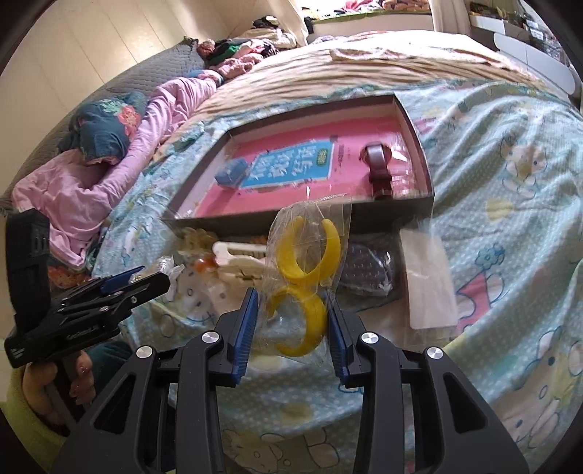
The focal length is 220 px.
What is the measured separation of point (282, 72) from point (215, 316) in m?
0.96

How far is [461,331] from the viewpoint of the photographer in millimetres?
102

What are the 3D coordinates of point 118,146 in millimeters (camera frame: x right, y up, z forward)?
(-524, 286, 492)

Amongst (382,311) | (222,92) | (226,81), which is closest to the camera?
(382,311)

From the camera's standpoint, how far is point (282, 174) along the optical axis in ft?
0.90

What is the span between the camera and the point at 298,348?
0.333 feet

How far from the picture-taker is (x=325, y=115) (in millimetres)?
312

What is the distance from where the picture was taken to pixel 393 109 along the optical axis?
26.6 cm

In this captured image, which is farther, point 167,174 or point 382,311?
point 167,174

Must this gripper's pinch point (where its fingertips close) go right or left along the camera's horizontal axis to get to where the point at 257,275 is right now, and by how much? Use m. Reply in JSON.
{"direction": "left", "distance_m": 0.024}

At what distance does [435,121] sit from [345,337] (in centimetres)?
31.0

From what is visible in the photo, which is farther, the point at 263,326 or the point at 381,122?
the point at 381,122

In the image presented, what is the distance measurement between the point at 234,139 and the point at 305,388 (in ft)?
1.33

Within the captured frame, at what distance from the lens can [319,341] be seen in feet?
0.32

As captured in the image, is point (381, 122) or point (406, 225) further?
point (381, 122)

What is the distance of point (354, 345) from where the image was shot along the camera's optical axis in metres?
0.07

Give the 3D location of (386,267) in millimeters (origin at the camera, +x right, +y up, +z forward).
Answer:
(61, -17, 129)

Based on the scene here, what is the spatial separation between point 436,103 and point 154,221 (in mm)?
521

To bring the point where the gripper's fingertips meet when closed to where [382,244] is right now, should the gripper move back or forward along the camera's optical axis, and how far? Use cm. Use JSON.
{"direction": "forward", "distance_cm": 4.0}

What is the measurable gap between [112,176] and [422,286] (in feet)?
2.50

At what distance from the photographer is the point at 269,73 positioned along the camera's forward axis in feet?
2.78

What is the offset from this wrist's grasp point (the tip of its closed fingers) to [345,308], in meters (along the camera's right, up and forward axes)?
(0.039, -0.011, 0.019)

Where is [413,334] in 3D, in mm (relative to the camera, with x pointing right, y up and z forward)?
(80, -60, 118)

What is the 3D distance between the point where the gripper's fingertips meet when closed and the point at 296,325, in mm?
24

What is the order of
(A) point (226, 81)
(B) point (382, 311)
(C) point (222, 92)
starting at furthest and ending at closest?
1. (A) point (226, 81)
2. (C) point (222, 92)
3. (B) point (382, 311)

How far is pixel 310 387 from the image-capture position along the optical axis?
0.12m

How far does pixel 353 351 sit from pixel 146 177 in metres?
0.66
